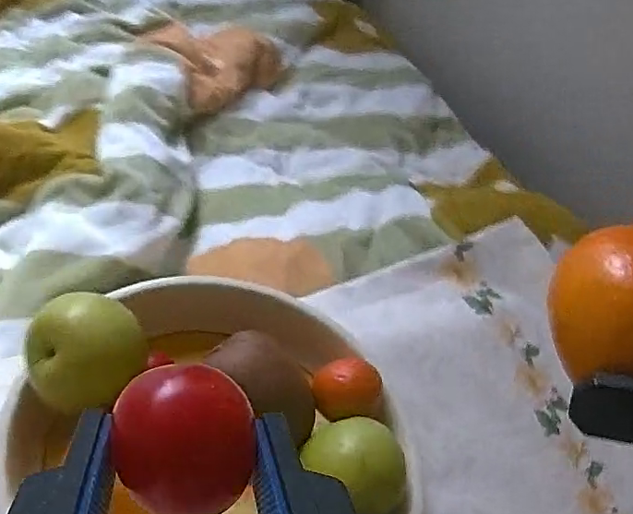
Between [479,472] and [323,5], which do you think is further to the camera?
[323,5]

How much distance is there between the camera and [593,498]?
12.90 inches

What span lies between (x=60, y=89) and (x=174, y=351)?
55.6 cm

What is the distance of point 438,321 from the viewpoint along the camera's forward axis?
383 mm

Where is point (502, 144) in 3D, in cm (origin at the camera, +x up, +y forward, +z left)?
(21.6, 105.7, -36.9)

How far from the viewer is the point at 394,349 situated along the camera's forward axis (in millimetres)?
354

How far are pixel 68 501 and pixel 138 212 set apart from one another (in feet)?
1.531

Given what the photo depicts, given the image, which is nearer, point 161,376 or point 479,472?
point 161,376

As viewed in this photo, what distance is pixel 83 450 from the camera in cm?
9.5

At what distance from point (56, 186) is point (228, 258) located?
0.190 meters

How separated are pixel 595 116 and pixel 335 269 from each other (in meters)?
0.596

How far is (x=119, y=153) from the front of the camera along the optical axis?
1.866ft

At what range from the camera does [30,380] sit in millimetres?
223

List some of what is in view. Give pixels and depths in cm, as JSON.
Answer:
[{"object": "cream bowl", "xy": [390, 407], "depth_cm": 28.7}, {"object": "red fruit", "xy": [185, 443], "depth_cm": 10.0}]

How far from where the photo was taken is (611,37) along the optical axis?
790 mm

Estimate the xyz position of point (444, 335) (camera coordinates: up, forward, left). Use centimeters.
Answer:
(-5.1, 37.6, -8.8)

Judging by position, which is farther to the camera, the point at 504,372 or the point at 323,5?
the point at 323,5

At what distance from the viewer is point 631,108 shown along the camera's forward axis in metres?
0.792
